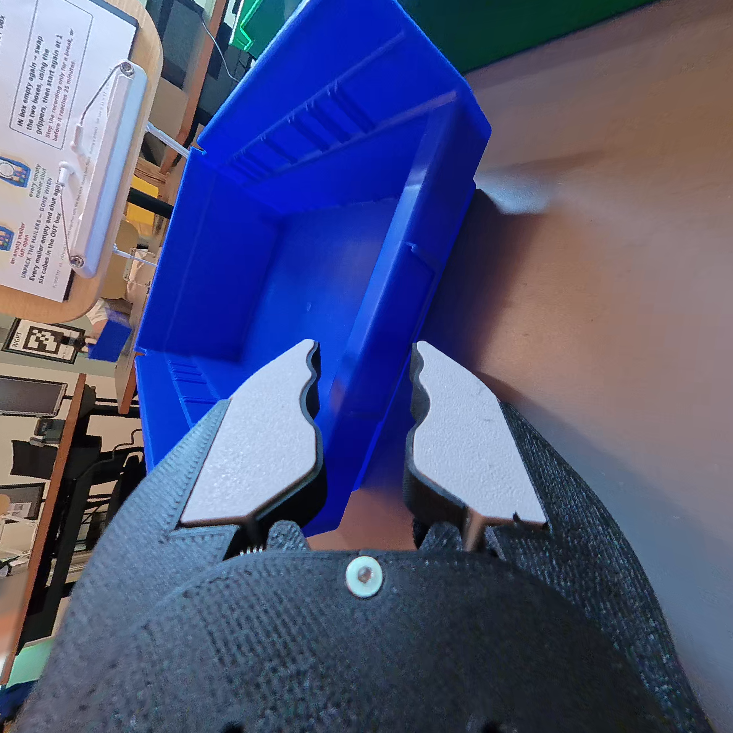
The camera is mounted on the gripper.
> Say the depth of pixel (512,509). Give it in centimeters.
Around 6.4 cm.
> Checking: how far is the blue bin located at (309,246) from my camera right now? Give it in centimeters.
28.9 cm.
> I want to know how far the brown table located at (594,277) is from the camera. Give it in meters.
Somewhere near 0.119 m.
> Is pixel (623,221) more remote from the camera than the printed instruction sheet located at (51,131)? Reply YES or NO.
NO
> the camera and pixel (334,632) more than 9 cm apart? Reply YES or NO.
NO
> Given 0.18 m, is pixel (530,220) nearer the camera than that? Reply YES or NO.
YES
